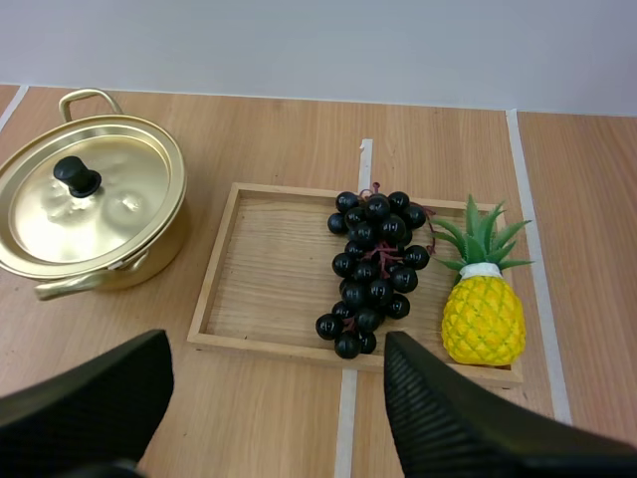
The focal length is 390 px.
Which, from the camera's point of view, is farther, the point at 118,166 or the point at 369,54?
the point at 369,54

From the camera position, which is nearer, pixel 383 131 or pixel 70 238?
pixel 70 238

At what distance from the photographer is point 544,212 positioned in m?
0.382

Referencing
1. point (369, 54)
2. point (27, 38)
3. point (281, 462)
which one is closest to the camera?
point (281, 462)

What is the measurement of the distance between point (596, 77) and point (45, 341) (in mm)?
597

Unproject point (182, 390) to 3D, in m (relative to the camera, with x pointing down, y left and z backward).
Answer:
(0.121, 0.113, -0.314)

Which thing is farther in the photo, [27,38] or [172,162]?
[27,38]

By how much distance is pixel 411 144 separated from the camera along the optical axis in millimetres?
430

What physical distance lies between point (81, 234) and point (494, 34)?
415 mm

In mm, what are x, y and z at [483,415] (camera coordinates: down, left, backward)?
(30, -28, -67)

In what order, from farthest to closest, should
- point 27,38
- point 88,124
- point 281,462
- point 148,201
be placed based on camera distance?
point 27,38 → point 88,124 → point 148,201 → point 281,462

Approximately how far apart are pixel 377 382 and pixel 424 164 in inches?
9.19

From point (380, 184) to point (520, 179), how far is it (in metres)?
0.146

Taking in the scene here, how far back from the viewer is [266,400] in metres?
0.308

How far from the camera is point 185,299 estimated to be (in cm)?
35.3

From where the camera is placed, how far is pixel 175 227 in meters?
0.343

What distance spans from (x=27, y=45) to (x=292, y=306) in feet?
1.443

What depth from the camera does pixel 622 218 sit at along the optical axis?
375 millimetres

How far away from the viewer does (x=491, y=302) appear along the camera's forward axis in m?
0.272

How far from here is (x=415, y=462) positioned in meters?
0.087

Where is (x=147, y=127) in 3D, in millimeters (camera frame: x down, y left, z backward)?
(-107, 161, -356)

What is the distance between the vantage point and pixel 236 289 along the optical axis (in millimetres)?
347

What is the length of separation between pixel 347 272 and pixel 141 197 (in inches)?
7.20
